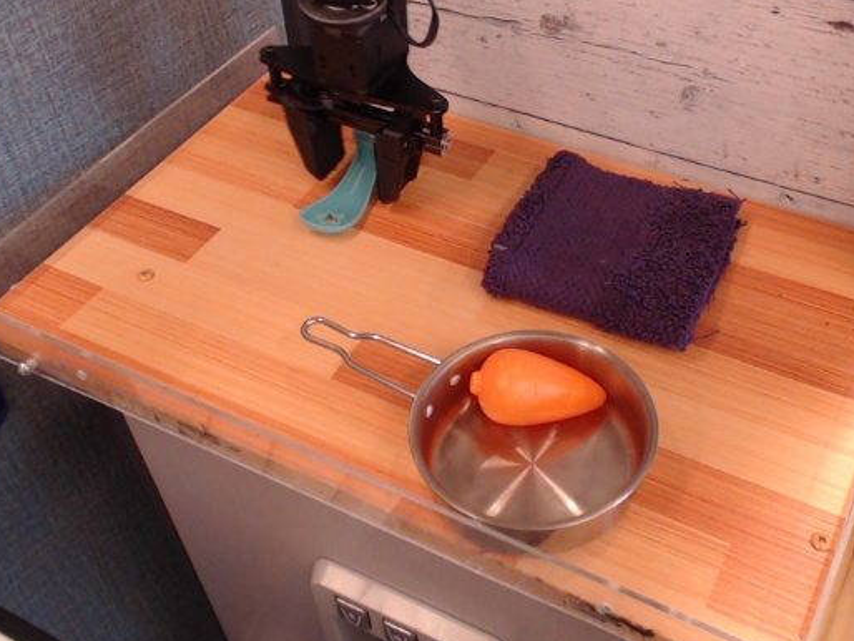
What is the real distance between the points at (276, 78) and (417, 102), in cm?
8.4
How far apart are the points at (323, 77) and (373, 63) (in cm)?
2.7
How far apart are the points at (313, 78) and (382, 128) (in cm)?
4.2
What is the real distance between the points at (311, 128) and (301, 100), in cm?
1.7
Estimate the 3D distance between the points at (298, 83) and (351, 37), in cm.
5.8
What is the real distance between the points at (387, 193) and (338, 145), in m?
0.050
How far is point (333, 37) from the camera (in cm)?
47.1
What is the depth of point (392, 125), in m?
0.497
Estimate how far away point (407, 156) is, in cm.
50.9
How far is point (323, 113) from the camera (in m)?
0.519
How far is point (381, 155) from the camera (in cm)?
50.8
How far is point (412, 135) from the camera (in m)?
0.503
